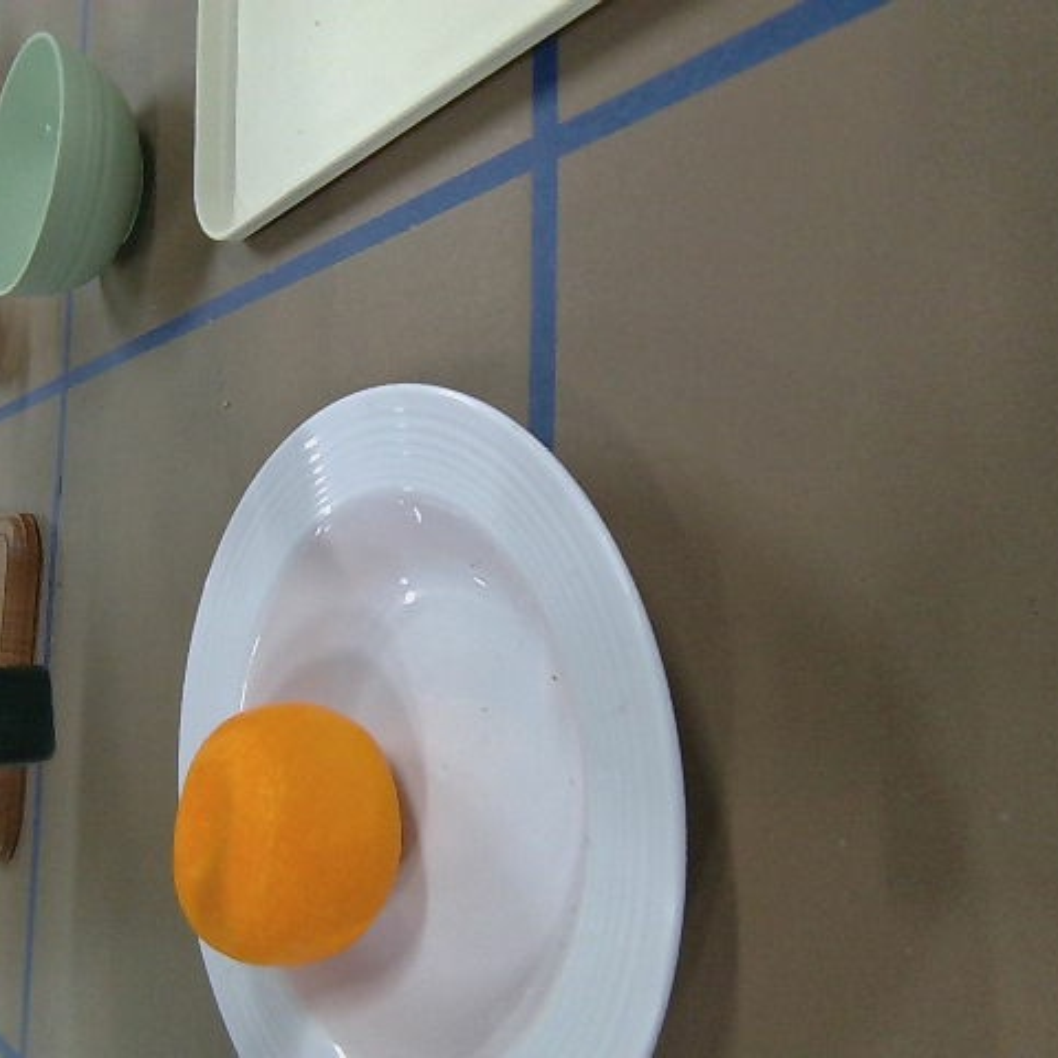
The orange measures 7 cm across.
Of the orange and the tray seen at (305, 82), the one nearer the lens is the orange.
